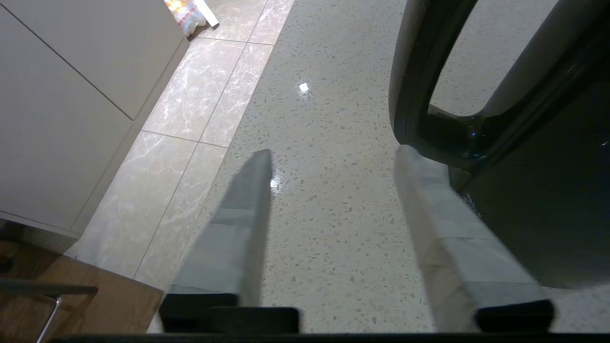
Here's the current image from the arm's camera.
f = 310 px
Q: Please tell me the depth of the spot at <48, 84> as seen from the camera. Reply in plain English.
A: The distance from the camera to the spot at <48, 84> comes out to 100.9 cm.
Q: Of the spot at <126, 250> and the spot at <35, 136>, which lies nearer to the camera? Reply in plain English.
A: Of the spot at <126, 250> and the spot at <35, 136>, the shallower in depth is the spot at <35, 136>.
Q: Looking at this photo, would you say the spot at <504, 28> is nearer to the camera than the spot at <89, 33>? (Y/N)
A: Y
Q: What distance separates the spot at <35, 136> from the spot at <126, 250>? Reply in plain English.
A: A string stretched from the spot at <35, 136> to the spot at <126, 250> would measure 50.5 cm.
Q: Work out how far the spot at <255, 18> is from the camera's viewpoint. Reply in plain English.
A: From the lens, the spot at <255, 18> is about 163.0 cm away.
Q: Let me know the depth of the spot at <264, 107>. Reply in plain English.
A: The estimated depth of the spot at <264, 107> from the camera is 32.8 cm.
